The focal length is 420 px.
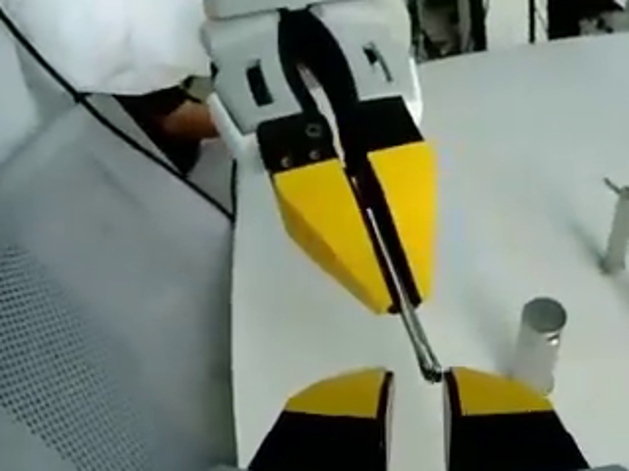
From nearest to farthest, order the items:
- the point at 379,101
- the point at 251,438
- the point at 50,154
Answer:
1. the point at 379,101
2. the point at 251,438
3. the point at 50,154

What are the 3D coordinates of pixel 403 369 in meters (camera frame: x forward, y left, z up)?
(0.223, -0.047, -0.076)

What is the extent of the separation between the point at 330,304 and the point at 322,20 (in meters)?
0.18

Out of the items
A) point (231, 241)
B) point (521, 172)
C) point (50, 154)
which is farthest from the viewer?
point (231, 241)

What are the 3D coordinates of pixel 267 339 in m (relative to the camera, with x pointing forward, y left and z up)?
(0.265, 0.032, -0.067)

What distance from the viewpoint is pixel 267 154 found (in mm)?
127

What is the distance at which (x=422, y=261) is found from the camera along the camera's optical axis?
118mm

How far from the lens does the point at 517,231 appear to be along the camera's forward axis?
275mm

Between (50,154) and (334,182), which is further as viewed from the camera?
(50,154)

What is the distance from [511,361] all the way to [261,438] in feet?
0.47

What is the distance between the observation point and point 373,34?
0.15m

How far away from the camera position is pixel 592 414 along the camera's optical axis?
0.536ft

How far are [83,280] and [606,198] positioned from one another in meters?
0.38

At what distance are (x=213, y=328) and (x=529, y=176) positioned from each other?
0.28 m

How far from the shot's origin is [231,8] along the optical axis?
0.487ft

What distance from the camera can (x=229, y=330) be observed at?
0.31 meters

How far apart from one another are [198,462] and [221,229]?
20.3 centimetres

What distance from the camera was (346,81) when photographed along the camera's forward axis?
147 mm

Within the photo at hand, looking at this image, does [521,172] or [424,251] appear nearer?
[424,251]

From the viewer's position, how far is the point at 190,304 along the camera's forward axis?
30.0 cm

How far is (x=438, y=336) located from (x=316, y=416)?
16.2 centimetres

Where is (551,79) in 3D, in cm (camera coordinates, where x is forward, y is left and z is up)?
(44.6, -29.9, 19.8)

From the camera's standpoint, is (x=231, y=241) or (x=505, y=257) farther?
(x=231, y=241)
